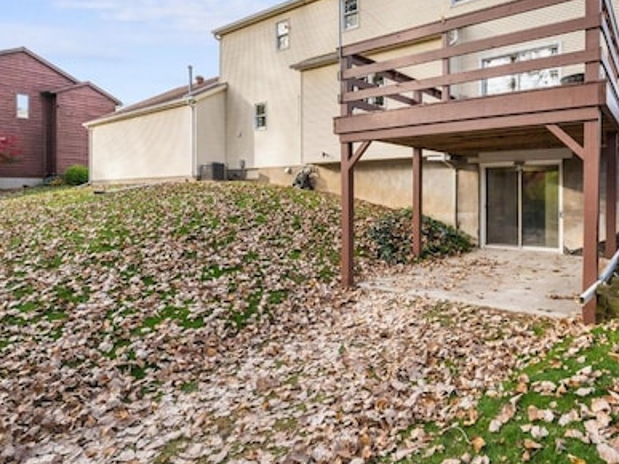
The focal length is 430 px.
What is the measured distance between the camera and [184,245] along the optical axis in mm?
9310

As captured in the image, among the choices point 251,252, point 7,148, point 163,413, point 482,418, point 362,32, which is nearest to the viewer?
point 482,418

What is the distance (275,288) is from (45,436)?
3.64 metres

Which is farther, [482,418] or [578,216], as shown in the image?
[578,216]

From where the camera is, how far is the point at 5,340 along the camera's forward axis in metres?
6.36

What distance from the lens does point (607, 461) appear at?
263 centimetres

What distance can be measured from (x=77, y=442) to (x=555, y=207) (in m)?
10.0

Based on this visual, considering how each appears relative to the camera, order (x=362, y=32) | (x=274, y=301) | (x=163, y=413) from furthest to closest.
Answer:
(x=362, y=32)
(x=274, y=301)
(x=163, y=413)

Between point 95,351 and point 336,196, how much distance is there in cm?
920

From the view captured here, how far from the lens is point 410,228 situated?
10780mm

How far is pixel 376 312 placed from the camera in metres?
6.59

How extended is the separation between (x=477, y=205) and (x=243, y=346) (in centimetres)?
769

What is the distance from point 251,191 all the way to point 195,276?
21.0 ft

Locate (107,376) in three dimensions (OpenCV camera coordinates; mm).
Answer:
(-2269, 1649, 5643)

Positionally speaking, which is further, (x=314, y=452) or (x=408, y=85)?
(x=408, y=85)

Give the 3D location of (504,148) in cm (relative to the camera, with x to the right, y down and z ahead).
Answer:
(481, -207, 971)

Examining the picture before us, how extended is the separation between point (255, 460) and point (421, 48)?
37.8ft

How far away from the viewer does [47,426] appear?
4926mm

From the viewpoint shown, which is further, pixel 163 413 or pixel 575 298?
pixel 575 298

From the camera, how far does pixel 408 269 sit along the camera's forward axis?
8.92 meters

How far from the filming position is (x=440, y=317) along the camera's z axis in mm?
5889

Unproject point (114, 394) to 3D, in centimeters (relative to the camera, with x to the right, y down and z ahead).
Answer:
(-207, 175, 533)

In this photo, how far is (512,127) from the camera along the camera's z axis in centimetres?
575
